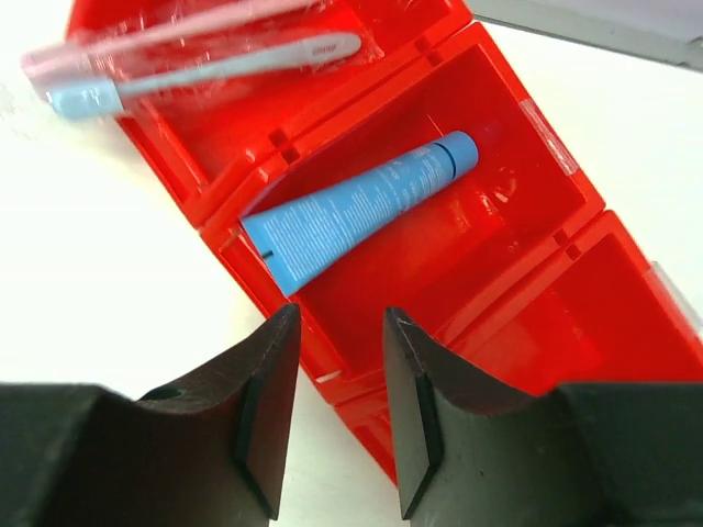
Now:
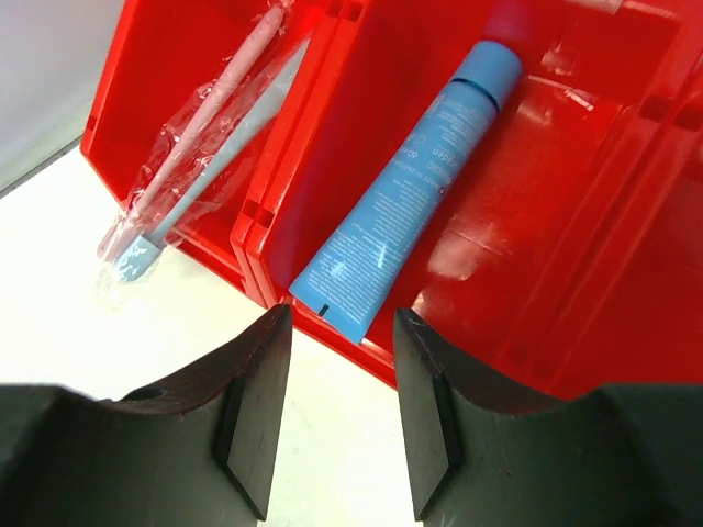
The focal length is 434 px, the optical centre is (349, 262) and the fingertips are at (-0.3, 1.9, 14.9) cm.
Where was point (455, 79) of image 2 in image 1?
[440, 145]
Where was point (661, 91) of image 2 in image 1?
[566, 230]
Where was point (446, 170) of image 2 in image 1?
[410, 200]
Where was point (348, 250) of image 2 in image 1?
[314, 217]
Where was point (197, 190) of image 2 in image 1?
[183, 78]
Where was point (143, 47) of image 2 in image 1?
out of view
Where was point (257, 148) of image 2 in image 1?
[256, 82]
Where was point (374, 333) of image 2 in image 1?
[305, 296]
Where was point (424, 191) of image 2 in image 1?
[392, 206]
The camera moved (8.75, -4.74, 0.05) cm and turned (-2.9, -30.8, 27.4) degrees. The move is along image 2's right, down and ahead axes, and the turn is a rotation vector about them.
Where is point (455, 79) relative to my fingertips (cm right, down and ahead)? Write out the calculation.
Same point in image 1: (440, 145)
Lens distortion: small
Corrected for the turn = (440, 145) rotated by (2.9, 30.8, -27.4) degrees = (638, -17)
Parallax in x = 638 - 455 = 183 px
Pixels from centre = 638 - 349 = 289 px
Depth = (focal length × move right - pixels from centre × move ahead) / parallax = (434 × 8.75 - 289 × 0.05) / 183 = (3797.5 - 14.45) / 183 = 3783.05 / 183 = 20.7 cm
Right of the camera = (x - centre x) × depth / focal length = (455 - 349) × 20.7 / 434 = 5.1 cm
Down from the camera = (y - centre y) × depth / focal length = (79 - 262) × 20.7 / 434 = -8.7 cm
From the fingertips = (right, down, depth) - fingertips = (5.1, -8.7, 20.7) - (-0.3, 1.9, 14.9) = (5.4, -10.6, 5.8) cm
Would closing now pinch that exact spot? no
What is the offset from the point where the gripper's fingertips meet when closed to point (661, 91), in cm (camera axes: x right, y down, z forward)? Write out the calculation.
Same point in image 1: (566, 230)
Lens distortion: small
Corrected for the turn = (566, 230) rotated by (2.9, 30.8, -27.4) degrees = (931, -54)
Parallax in x = 931 - 661 = 270 px
Pixels from centre = 931 - 349 = 582 px
Depth = (focal length × move right - pixels from centre × move ahead) / parallax = (434 × 8.75 - 582 × 0.05) / 270 = (3797.5 - 29.1) / 270 = 3768.4 / 270 = 14.0 cm
Right of the camera ≈ 10.2 cm
Down from the camera ≈ -5.6 cm
From the fingertips = (right, down, depth) - fingertips = (10.2, -5.6, 14.0) - (-0.3, 1.9, 14.9) = (10.5, -7.5, -0.9) cm
Would closing now pinch that exact spot? no
